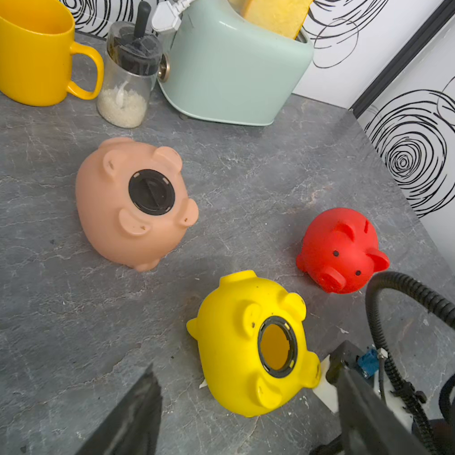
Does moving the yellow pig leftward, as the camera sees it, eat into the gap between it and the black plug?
yes
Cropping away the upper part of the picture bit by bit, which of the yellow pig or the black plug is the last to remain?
the yellow pig
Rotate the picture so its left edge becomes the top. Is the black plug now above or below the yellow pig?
above
